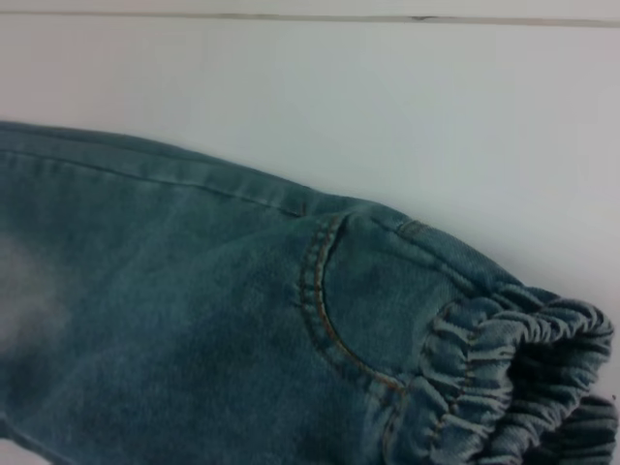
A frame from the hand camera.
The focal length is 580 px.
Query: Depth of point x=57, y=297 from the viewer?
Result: 13.3 inches
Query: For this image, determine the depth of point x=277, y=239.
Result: 11.5 inches
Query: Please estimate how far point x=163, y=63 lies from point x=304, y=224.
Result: 7.5 inches
